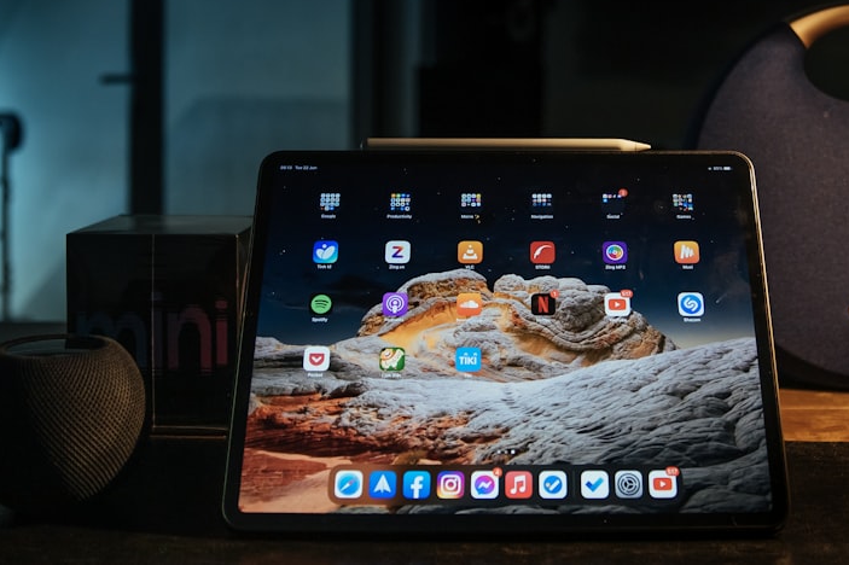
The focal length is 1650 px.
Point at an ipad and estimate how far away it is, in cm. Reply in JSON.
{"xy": [504, 348], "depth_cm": 93.5}
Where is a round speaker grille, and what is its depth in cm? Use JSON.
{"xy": [51, 420], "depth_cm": 87.7}
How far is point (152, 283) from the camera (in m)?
1.011
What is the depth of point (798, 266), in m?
1.106
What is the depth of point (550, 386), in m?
0.922
